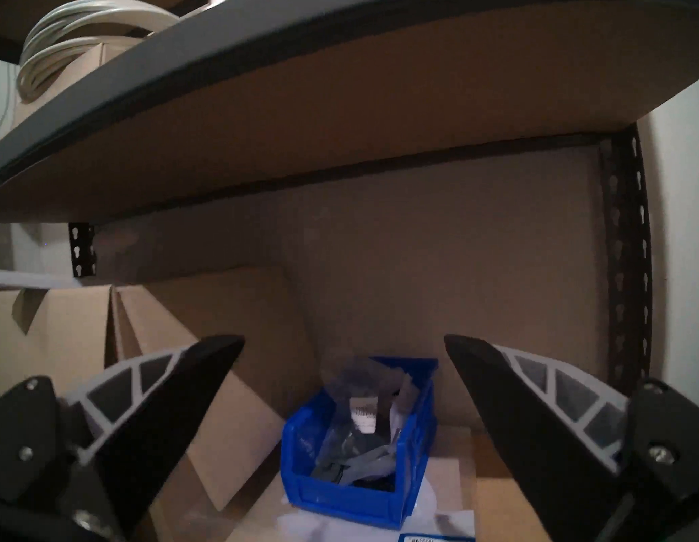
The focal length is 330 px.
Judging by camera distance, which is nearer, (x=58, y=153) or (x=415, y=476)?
(x=58, y=153)

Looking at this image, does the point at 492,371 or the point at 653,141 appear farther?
the point at 653,141

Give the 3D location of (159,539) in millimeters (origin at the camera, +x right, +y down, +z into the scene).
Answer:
(-164, 237, 241)

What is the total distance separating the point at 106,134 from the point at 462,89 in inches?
9.00

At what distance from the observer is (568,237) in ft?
1.24

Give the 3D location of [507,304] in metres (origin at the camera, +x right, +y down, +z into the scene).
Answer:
(0.199, 0.043, 0.407)

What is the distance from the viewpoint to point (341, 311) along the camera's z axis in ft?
1.53

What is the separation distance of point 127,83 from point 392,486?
1.067 feet

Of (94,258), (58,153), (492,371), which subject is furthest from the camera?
(94,258)

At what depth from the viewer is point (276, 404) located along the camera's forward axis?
0.33 m

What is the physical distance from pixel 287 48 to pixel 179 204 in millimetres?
466

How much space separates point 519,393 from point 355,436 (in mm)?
253

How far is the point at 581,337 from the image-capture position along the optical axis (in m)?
0.39

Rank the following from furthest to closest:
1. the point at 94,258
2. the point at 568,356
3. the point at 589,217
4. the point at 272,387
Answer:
1. the point at 94,258
2. the point at 568,356
3. the point at 589,217
4. the point at 272,387

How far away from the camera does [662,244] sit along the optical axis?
0.35 metres

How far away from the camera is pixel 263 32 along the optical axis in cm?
11.5

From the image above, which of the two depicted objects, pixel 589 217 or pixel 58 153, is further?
pixel 589 217

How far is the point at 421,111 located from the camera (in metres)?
0.24

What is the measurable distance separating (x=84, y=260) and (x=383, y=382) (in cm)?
65.7

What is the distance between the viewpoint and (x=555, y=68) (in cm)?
17.0

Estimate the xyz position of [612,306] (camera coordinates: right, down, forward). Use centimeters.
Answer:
(31.8, 4.5, 36.3)

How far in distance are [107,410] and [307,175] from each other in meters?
0.41

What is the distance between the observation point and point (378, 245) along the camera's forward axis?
1.442 ft
